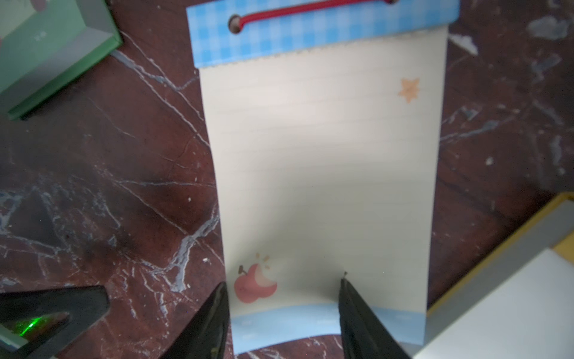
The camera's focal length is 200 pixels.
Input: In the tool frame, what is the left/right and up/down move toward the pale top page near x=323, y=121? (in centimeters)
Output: 1.6 centimeters right, then 7.0 centimeters up
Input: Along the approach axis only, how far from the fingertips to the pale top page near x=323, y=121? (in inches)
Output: 0.7 inches
